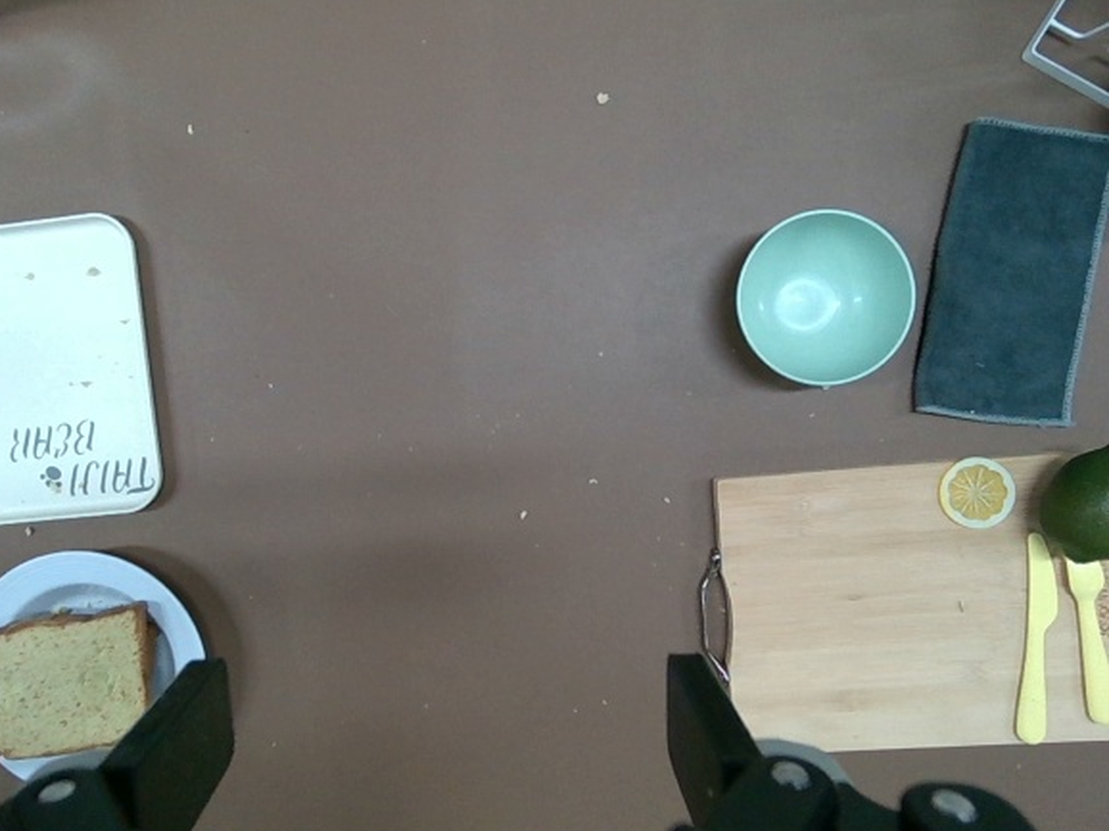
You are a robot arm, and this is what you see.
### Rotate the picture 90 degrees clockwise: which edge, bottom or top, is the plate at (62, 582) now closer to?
top

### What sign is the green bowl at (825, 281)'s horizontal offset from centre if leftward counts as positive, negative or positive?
negative

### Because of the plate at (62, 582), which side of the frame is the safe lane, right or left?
right

